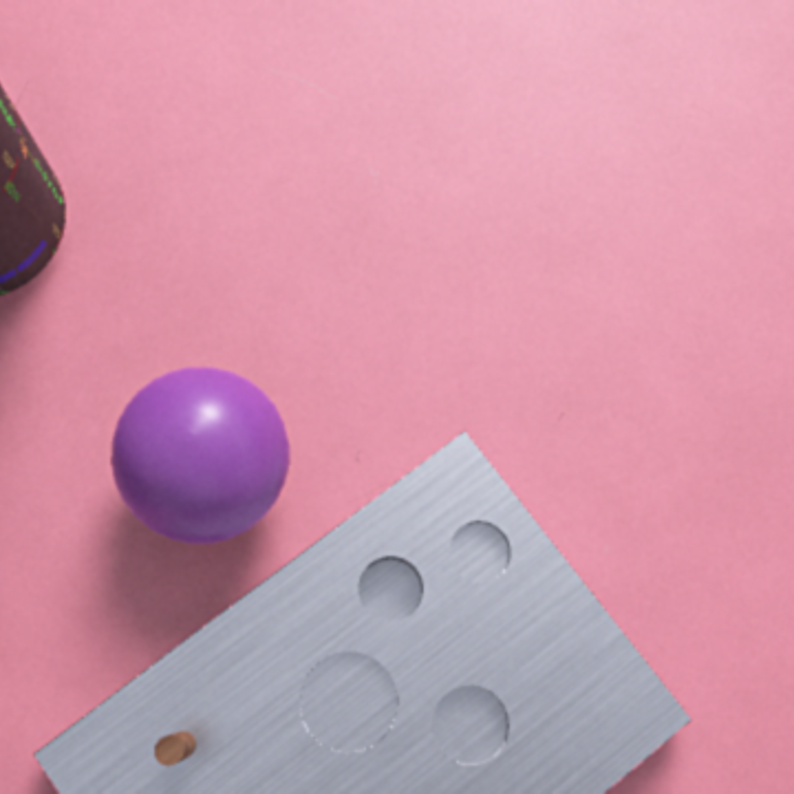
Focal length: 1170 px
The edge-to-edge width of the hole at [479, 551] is 0.024 m.
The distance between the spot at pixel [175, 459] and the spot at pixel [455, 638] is 0.128 m.
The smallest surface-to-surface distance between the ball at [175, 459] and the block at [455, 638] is 0.020 m.
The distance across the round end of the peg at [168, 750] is 0.010 m.
